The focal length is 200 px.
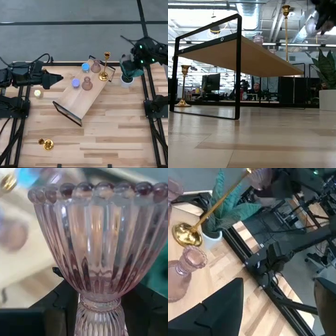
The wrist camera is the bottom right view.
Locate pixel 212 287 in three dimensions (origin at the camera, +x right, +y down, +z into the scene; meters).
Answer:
(-0.082, 0.074, 0.416)

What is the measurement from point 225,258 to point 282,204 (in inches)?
106.41

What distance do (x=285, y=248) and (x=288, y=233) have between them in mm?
2475

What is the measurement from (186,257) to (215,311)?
23.6 cm

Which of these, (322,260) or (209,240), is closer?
(209,240)

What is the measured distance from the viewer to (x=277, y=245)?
0.743 m

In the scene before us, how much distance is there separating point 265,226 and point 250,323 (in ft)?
7.748

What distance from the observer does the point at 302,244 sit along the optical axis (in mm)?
705

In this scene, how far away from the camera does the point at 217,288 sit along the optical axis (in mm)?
635

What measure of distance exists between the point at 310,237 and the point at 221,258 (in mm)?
329

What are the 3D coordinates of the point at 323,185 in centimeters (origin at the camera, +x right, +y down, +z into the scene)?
(16.7, -15.6, 45.6)

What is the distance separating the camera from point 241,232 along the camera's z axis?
913 mm

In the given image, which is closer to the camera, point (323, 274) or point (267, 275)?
point (267, 275)

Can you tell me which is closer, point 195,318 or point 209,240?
point 195,318

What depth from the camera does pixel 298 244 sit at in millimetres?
715

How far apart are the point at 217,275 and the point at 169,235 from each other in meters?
0.281

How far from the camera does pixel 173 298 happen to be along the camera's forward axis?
339mm

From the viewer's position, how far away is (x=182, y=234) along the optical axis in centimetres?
43.2

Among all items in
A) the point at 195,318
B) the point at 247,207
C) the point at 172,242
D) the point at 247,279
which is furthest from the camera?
the point at 247,279

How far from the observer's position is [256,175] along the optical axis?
444 millimetres

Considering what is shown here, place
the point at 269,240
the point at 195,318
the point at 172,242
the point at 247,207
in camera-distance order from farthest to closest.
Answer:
1. the point at 269,240
2. the point at 247,207
3. the point at 172,242
4. the point at 195,318

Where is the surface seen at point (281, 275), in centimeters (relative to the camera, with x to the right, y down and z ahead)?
(14.2, 11.5, 95.0)

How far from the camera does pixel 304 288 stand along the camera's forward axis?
9.823ft
